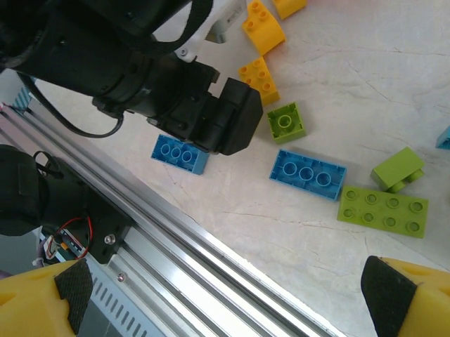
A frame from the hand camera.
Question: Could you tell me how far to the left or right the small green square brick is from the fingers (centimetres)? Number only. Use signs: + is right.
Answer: 6.2

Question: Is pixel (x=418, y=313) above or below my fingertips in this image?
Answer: below

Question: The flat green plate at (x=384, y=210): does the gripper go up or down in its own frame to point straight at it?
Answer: down

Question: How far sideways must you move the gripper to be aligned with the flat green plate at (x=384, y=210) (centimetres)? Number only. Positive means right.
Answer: 13.2

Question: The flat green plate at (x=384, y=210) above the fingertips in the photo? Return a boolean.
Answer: true

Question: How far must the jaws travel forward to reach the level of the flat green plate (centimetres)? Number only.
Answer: 12.0

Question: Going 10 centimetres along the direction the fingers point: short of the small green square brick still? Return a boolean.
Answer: true

